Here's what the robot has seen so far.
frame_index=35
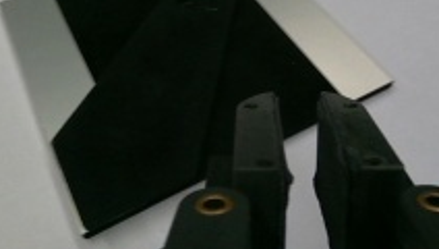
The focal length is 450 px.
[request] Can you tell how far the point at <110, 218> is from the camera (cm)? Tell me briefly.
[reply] Approximately 18.3 cm.
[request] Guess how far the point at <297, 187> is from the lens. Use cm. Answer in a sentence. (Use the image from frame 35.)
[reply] Its depth is about 18.9 cm.
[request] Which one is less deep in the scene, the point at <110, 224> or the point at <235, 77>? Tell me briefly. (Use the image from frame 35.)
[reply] Looks like the point at <110, 224>.
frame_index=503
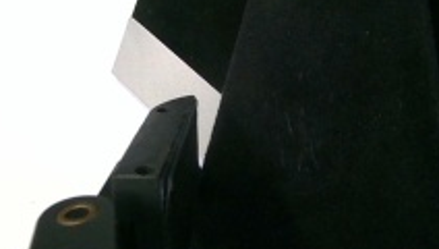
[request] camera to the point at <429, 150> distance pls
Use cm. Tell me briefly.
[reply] Around 7.5 cm.
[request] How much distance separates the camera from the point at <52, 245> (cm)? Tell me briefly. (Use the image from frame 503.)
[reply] Approximately 6.4 cm.
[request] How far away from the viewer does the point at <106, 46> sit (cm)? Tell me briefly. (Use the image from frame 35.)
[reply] Roughly 23.7 cm.
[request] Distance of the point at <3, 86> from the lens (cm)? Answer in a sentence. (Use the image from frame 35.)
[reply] I'd estimate 22.8 cm.
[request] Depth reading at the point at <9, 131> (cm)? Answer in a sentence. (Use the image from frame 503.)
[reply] I'd estimate 20.9 cm.
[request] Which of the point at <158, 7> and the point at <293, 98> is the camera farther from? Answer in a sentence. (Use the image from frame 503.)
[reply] It's the point at <158, 7>.
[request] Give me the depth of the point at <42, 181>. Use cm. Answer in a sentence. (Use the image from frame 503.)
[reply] It's 20.0 cm away.
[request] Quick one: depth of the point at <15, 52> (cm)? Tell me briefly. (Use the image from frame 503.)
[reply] Looks like 21.5 cm.
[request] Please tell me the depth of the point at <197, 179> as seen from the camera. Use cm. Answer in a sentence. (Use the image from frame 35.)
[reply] That's 19.2 cm.
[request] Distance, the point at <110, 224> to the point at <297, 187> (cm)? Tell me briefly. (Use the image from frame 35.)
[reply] approx 7.7 cm
